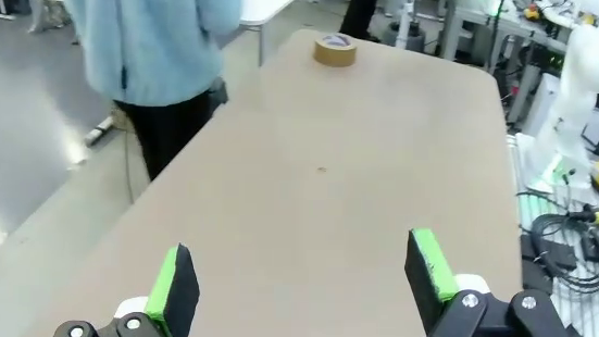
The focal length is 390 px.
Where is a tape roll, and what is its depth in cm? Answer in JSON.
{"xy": [335, 51], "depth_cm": 94.1}
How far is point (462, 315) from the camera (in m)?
0.084
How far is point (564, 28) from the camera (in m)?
2.046
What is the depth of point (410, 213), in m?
0.585
